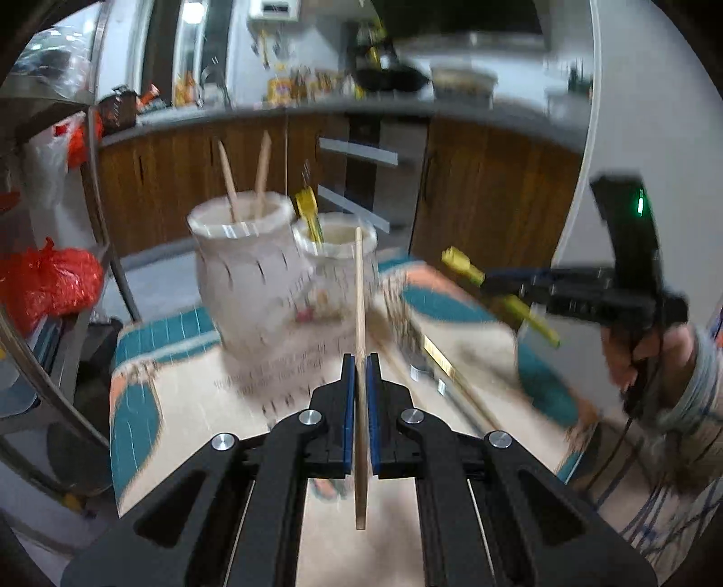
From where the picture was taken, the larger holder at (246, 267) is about 0.183 m away.
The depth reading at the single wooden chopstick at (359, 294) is 0.158 m.
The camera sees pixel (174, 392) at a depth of 0.197 m.
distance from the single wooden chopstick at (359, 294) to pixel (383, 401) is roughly 0.078 m
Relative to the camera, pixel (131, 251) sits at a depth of 1.174 m.
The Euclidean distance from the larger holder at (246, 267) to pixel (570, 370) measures 0.517 m.
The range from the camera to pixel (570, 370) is 0.376 m.
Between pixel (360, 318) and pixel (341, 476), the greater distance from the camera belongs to pixel (360, 318).
